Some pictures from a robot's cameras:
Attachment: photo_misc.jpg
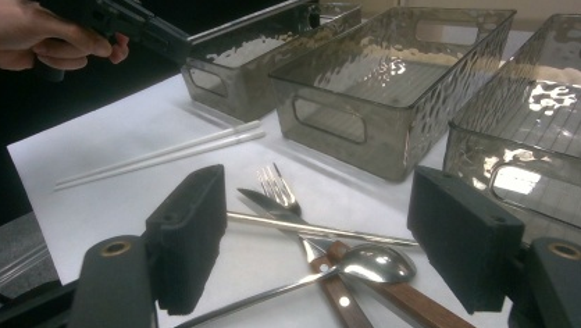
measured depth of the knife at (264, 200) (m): 0.263
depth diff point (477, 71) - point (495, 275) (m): 0.245
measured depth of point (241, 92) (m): 0.360
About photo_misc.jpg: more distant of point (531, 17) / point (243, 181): point (531, 17)
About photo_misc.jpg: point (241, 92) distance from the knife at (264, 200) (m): 0.156
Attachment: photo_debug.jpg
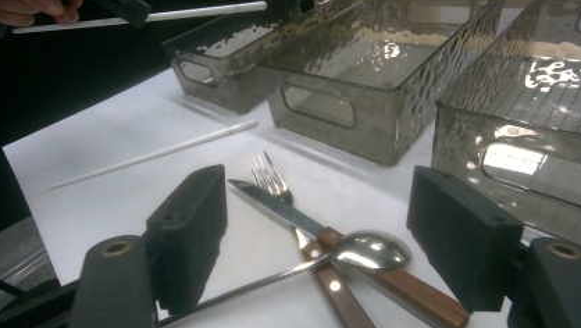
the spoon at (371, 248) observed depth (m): 0.194
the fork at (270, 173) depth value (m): 0.289
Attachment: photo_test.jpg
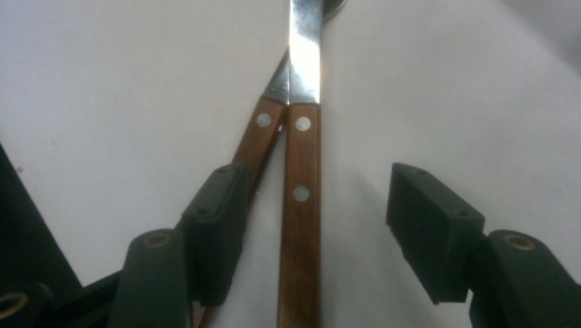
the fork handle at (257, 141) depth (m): 0.124
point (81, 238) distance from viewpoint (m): 0.133
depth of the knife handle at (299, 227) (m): 0.113
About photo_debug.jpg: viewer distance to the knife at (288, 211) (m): 0.237
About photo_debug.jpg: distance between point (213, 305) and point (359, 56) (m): 0.374
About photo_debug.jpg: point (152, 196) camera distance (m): 0.296
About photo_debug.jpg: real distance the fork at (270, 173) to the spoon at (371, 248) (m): 0.127
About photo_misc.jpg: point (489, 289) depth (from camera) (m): 0.069
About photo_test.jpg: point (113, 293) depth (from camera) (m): 0.062
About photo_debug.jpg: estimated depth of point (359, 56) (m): 0.432
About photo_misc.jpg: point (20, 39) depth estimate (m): 0.256
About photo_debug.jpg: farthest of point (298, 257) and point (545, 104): point (545, 104)
